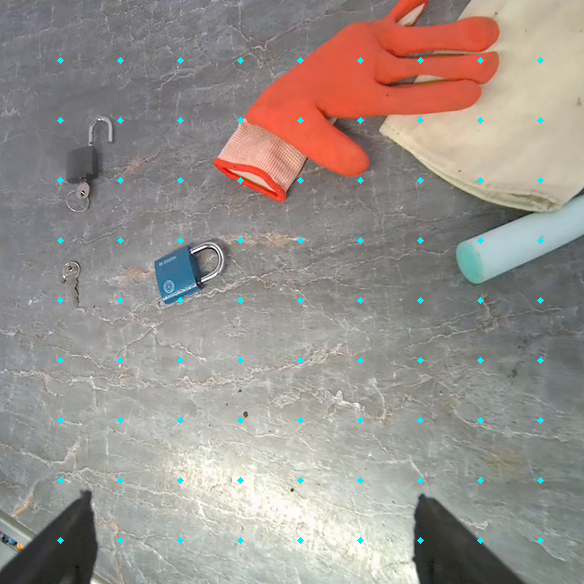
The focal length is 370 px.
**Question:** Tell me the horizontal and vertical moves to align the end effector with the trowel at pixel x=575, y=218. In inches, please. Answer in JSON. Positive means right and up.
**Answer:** {"right_in": 7, "up_in": 1}

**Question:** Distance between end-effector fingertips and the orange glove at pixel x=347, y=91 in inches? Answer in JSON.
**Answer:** {"estimate_in": 10}

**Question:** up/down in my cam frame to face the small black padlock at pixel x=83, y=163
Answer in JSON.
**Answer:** {"estimate": "up"}

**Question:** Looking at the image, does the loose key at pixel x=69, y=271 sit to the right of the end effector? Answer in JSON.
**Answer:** {"estimate": false}

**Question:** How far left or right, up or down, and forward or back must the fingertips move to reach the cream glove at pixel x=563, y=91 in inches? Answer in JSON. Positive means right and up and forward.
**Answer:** {"right_in": 8, "up_in": 4, "forward_in": 8}

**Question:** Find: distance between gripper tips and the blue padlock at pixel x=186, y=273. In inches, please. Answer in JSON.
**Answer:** {"estimate_in": 9}

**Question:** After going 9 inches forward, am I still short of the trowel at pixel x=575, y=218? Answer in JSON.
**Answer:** {"estimate": false}

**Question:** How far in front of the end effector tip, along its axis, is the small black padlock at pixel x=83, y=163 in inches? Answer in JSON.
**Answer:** {"estimate_in": 13}

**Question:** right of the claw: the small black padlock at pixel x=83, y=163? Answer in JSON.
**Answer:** {"estimate": false}

